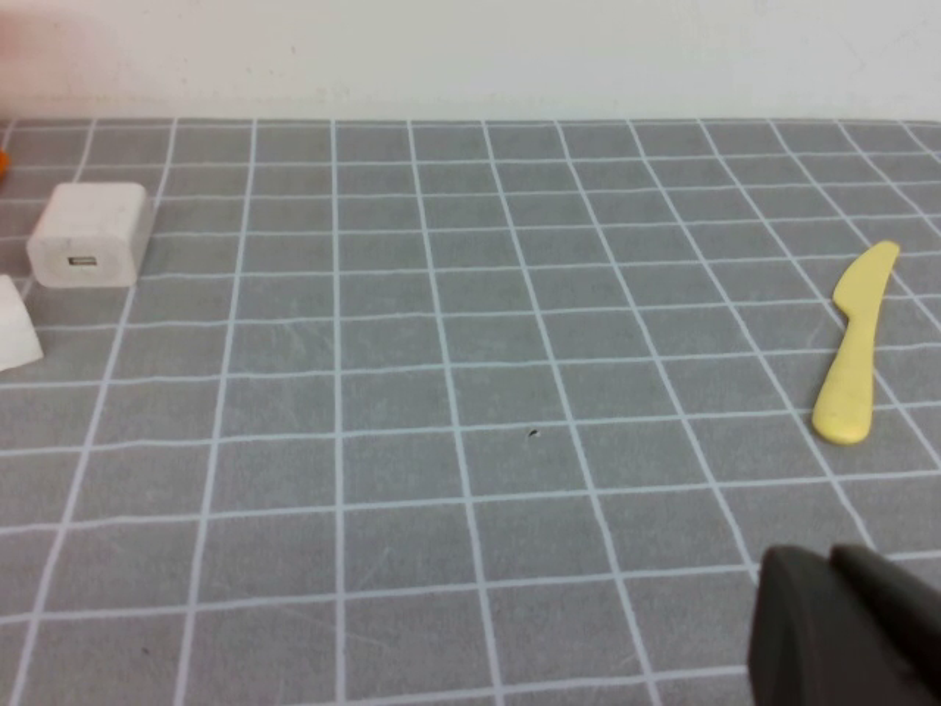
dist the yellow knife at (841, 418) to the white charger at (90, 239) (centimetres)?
35.4cm.
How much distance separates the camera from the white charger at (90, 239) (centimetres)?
42.4cm.
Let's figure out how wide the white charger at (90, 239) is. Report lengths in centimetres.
5.5cm.
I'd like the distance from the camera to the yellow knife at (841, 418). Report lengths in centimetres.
39.6cm.
